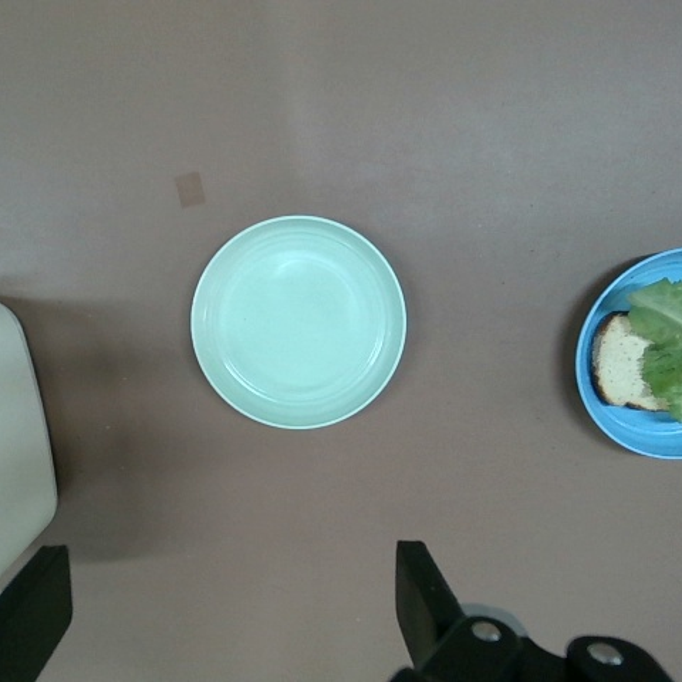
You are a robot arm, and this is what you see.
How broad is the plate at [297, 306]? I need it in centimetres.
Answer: 19.9 cm
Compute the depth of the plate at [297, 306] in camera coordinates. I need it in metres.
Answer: 0.524 m
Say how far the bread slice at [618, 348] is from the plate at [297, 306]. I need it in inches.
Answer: 11.9 in
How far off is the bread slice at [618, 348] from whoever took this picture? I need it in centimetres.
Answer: 50.9 cm
